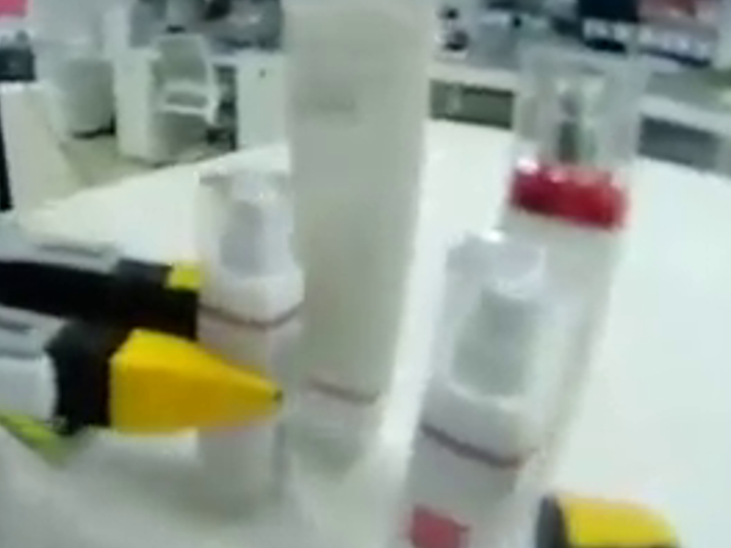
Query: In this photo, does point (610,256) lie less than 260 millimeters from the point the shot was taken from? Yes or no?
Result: Yes.
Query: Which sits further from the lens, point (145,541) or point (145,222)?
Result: point (145,222)
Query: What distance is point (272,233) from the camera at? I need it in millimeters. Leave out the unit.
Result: 165
